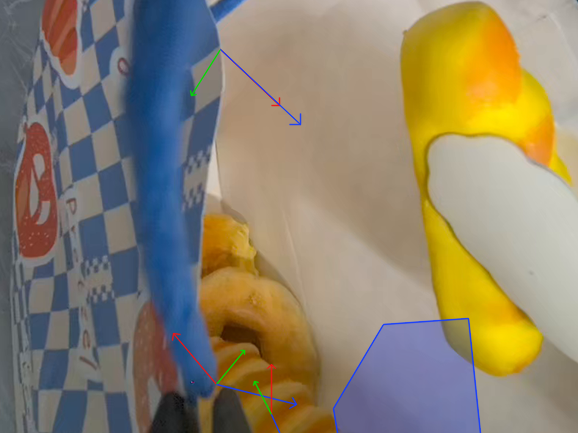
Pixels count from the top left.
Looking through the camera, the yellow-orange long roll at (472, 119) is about 15.4 cm away.
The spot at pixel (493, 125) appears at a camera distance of 15.4 cm.
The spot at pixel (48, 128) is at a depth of 15.8 cm.
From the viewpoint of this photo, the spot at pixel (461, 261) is 17.3 cm away.
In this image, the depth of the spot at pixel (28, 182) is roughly 18.2 cm.
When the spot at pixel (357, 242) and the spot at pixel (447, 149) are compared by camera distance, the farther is the spot at pixel (357, 242).
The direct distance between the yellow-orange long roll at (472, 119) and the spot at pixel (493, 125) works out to 0.6 cm.
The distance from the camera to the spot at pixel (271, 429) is 25.5 cm.
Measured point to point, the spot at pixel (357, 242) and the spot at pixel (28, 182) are 18.2 cm apart.
